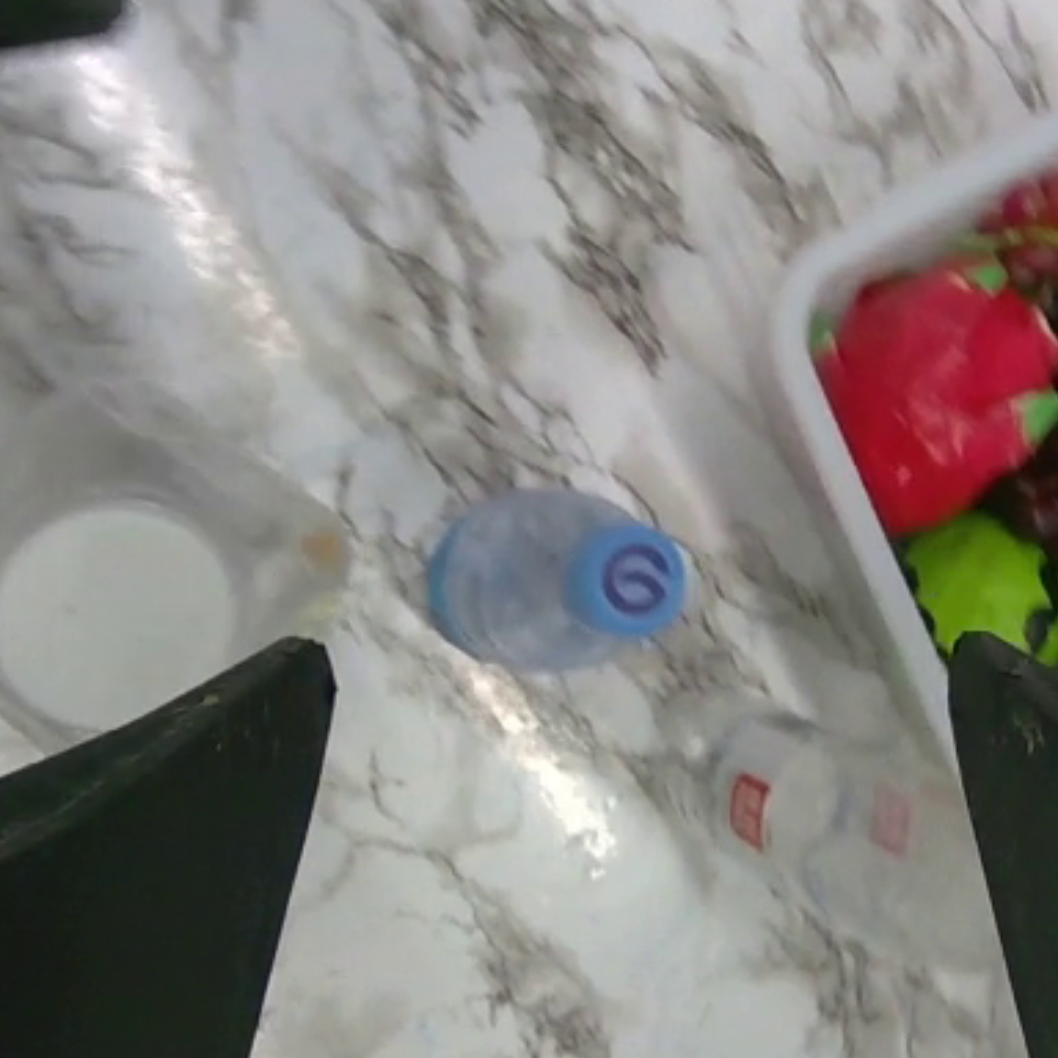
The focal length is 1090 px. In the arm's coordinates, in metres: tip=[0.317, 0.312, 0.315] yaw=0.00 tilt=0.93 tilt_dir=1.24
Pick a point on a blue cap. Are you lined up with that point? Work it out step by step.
Blue cap: at (626, 571)
Going straight down, the gripper lands at: (367, 562)
Gap right in the image: about 0.047 m
Gap up in the image: about 0.004 m
Image right, in the arm's axes = (cos(yaw), sin(yaw)) = (cos(0.00), sin(0.00)) = (1.000, 0.000)
Image up, in the arm's axes = (-sin(yaw), cos(yaw)) = (0.000, 1.000)
Move = gap right * image right + gap up * image up = 0.047 * (1.000, 0.000) + 0.004 * (0.000, 1.000) = (0.047, 0.004) m
Goal = tip + move = (0.317, 0.312) + (0.047, 0.004) = (0.364, 0.316) m
Distance to move = sqrt(0.047^2 + 0.004^2) = 0.047 m
Lined up (within 0.02 m)? 0.047 >= 0.02, so no
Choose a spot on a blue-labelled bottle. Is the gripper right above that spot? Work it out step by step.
Blue-labelled bottle: at (546, 579)
Going straight down, the gripper lands at: (367, 562)
Gap right in the image: about 0.033 m
Gap up in the image: about 0.000 m
Image right, in the arm's axes = (cos(yaw), sin(yaw)) = (cos(0.00), sin(0.00)) = (1.000, 0.000)
Image up, in the arm's axes = (-sin(yaw), cos(yaw)) = (0.000, 1.000)
Move = gap right * image right + gap up * image up = 0.033 * (1.000, 0.000) + 0.000 * (0.000, 1.000) = (0.033, 0.000) m
Goal = tip + move = (0.317, 0.312) + (0.033, 0.000) = (0.350, 0.312) m
Distance to move = sqrt(0.033^2 + 0.000^2) = 0.033 m
Lined up (within 0.02 m)? 0.033 >= 0.02, so no
